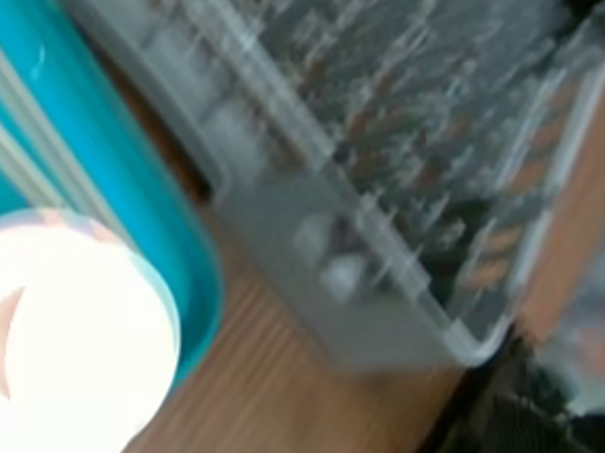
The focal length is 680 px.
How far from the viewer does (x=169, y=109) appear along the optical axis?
381 millimetres

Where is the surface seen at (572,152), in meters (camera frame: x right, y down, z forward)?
(0.193, -0.056, 0.542)

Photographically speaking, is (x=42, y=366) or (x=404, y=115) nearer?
(x=42, y=366)

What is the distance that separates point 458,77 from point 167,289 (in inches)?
11.97

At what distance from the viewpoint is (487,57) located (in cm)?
59.5

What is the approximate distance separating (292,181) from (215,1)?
4.32 inches

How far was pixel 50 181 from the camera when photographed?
351 millimetres

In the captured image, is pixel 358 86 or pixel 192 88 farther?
pixel 358 86

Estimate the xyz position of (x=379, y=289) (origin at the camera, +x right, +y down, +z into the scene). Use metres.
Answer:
(0.042, 0.036, 0.412)

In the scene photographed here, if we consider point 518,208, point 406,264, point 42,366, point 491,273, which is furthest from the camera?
point 518,208

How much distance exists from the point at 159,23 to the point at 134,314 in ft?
0.496

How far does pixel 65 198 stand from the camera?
35.6cm

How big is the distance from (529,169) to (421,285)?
19.5 centimetres

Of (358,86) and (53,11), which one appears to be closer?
(53,11)

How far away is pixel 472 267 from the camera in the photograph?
1.621 ft

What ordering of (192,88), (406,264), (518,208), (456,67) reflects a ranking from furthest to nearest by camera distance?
(456,67), (518,208), (406,264), (192,88)

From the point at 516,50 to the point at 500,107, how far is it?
75mm

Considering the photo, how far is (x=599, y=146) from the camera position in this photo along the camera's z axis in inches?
32.02

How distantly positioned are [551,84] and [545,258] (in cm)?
17.5

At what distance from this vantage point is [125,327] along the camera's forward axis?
12.77 inches

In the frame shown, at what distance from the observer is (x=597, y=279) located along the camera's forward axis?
1030 mm

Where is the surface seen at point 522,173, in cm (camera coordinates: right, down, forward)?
(15.9, -4.1, 54.4)

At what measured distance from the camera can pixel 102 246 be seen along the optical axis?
0.321m
